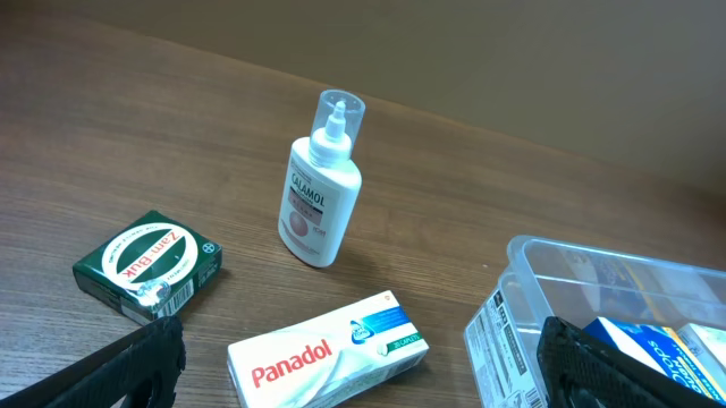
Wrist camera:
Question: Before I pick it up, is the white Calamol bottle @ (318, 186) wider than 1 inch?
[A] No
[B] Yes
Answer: B

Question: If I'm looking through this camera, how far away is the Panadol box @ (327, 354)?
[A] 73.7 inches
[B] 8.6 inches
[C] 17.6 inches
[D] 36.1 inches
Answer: B

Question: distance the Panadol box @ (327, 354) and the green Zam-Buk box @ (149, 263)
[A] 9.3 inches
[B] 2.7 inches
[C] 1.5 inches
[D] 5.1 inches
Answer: D

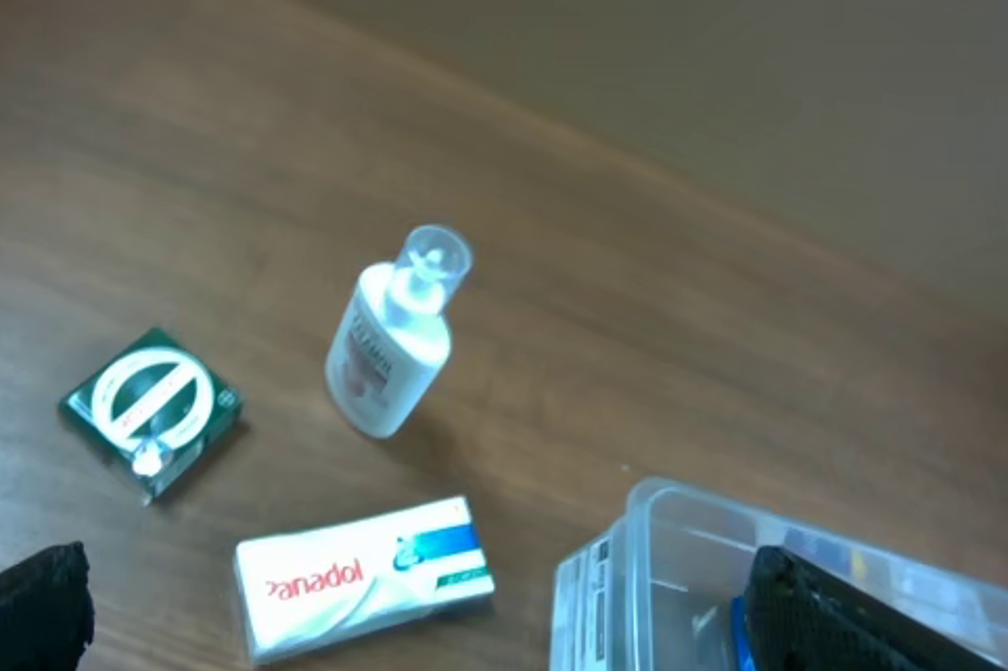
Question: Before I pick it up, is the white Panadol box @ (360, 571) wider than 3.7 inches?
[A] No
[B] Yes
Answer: A

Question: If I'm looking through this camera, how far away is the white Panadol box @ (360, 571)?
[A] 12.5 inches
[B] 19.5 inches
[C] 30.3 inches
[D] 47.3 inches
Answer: A

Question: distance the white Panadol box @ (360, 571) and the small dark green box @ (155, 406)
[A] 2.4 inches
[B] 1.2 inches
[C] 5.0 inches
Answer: C

